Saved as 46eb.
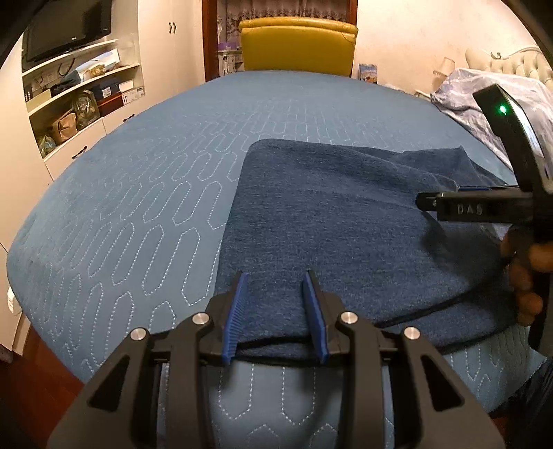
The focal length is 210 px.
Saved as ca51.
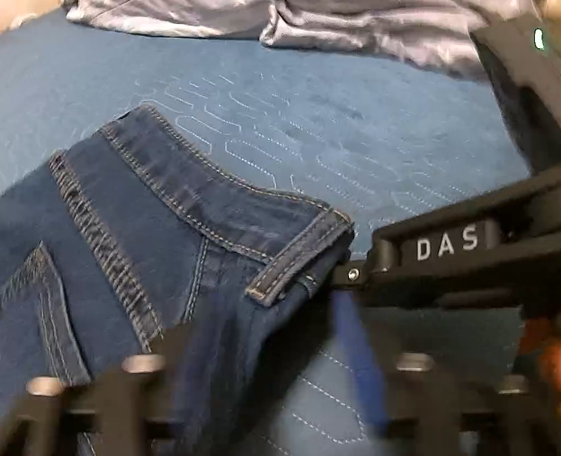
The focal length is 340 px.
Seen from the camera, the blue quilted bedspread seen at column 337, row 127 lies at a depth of 28.7 cm.
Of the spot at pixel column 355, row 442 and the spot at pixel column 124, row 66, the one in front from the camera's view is the spot at pixel column 355, row 442.
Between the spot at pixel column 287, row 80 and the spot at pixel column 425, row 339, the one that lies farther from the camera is the spot at pixel column 287, row 80.
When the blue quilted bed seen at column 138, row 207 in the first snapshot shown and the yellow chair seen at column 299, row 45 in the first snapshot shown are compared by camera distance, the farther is the yellow chair.
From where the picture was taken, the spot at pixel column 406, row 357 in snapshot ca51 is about 8.0 cm away.
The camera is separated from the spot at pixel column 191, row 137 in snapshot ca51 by 27.5 cm.
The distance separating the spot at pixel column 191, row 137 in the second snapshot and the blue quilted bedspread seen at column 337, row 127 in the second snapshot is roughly 12.5 cm.
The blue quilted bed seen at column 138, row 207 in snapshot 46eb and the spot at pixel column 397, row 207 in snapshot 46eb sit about 23.3 cm from each other.
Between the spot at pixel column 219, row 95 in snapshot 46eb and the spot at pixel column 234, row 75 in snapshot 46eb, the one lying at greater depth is the spot at pixel column 234, row 75 in snapshot 46eb.
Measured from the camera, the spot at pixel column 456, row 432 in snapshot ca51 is 5.3 cm away.
